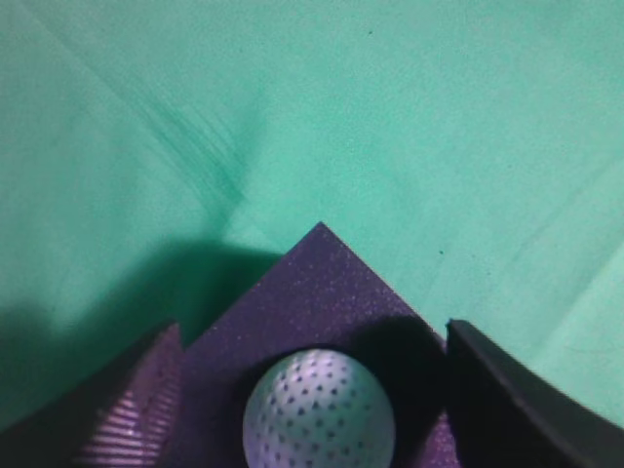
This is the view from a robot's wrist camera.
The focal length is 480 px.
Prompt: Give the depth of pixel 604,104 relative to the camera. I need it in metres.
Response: about 0.243 metres

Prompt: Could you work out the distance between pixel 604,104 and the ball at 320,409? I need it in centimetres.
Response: about 21.7 centimetres

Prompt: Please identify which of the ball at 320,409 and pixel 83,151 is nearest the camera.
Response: the ball at 320,409

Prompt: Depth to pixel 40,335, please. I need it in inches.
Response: about 9.3 inches

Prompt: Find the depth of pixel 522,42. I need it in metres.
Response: about 0.257 metres

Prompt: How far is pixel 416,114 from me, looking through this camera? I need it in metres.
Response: about 0.250 metres

